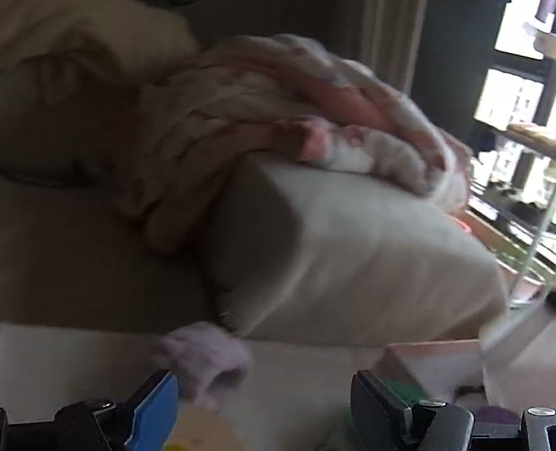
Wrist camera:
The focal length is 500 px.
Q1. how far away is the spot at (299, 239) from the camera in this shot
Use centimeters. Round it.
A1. 41 centimetres.

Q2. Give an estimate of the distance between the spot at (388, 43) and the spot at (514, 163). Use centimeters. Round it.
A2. 198 centimetres.

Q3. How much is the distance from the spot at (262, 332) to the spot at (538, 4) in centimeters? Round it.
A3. 202 centimetres.

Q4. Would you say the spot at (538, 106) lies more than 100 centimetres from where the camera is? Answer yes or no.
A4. Yes.

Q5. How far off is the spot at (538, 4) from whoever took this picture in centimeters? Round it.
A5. 176 centimetres.

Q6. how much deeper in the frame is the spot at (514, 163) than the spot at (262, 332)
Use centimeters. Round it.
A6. 209 centimetres.

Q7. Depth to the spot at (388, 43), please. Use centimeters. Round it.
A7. 87 centimetres.

